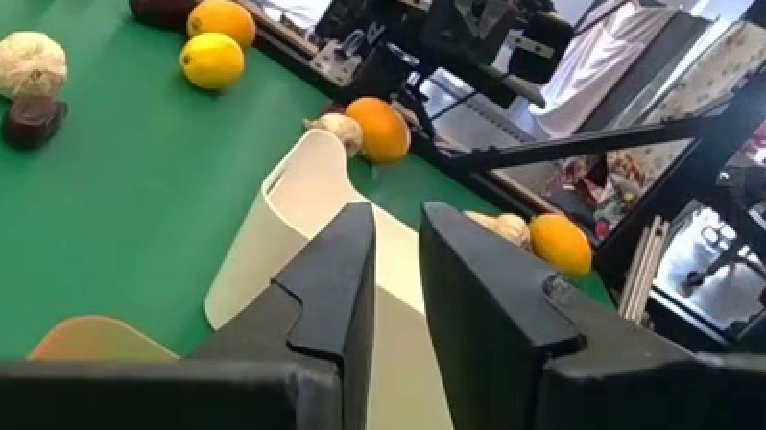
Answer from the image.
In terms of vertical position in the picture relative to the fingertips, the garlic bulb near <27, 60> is further up.
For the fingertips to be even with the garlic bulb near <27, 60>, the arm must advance 11 in.
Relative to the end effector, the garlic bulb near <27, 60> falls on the left.
